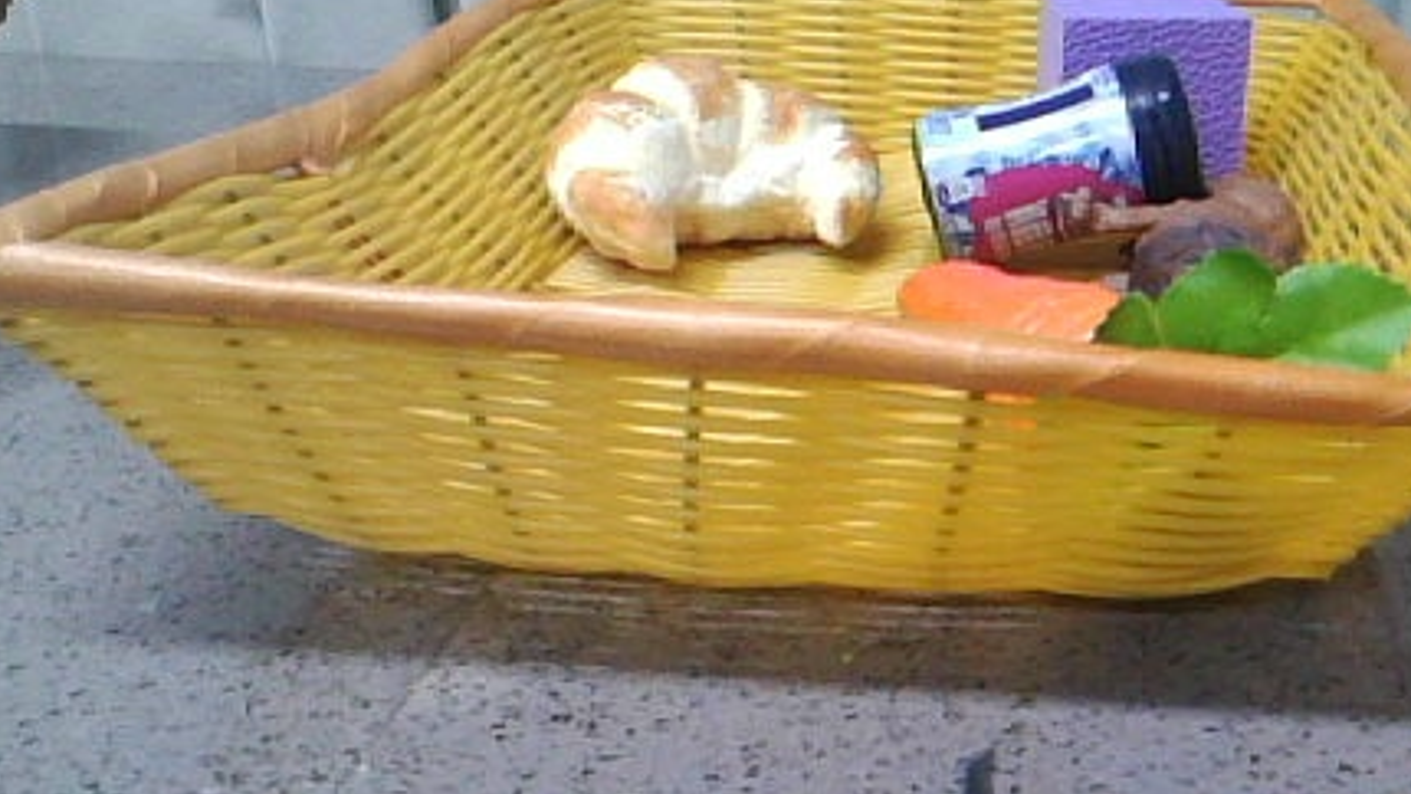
Please tell me the depth of the black-capped tube as seen from the camera. Tell me briefly. The depth is 0.452 meters.
Please tell me the depth of the croissant as seen from the camera. Tell me briefly. The depth is 0.478 meters.
Please tell me the depth of the purple block as seen from the camera. Tell me briefly. The depth is 0.495 meters.
What size is the croissant along its longest edge? Tell me briefly. It's 0.095 meters long.
Hey, how wide's the croissant? Tell me briefly. 0.057 meters wide.
